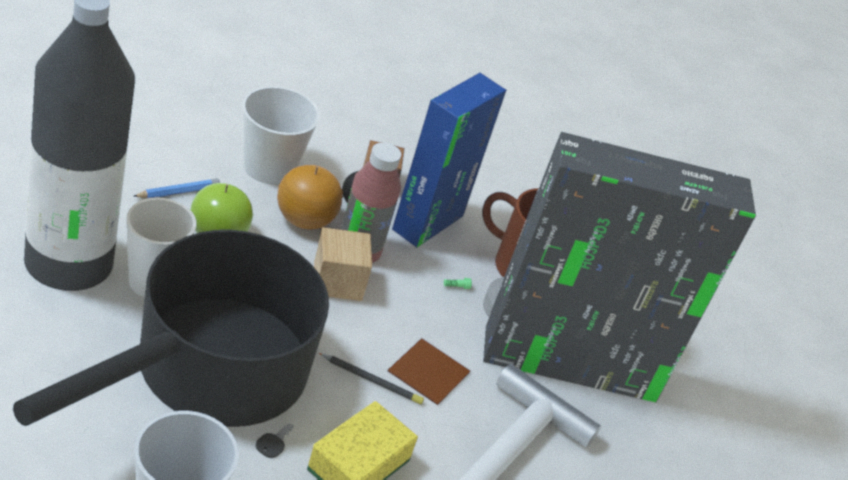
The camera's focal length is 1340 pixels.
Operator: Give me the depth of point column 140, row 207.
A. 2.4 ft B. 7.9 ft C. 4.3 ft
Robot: C
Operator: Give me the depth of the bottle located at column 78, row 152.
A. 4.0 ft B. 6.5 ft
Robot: A
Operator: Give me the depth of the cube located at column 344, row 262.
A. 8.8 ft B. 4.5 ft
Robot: B
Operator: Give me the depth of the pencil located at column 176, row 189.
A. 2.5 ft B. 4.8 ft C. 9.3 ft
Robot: B
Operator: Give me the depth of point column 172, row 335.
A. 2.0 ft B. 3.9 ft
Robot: B
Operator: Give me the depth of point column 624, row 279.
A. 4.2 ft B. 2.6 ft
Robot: A
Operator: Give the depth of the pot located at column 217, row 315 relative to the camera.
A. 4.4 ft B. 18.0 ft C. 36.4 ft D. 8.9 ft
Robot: A
